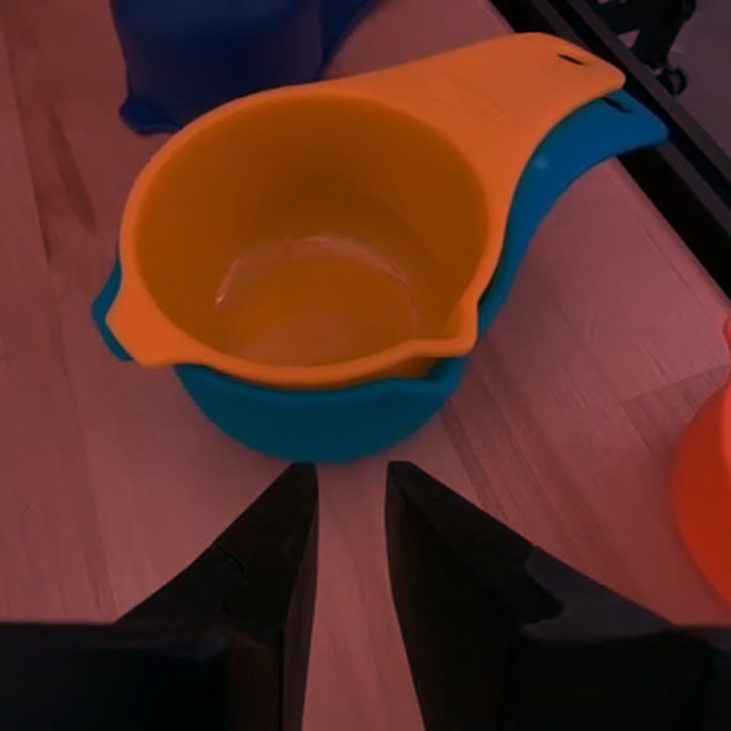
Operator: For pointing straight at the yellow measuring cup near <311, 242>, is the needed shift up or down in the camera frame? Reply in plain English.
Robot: In the gripper's camera frame, the direction toward the yellow measuring cup near <311, 242> is up.
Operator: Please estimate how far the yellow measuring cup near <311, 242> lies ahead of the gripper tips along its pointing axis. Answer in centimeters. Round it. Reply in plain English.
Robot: Depth-wise, along the approach, the yellow measuring cup near <311, 242> lies in front of the fingers by 9 centimetres.
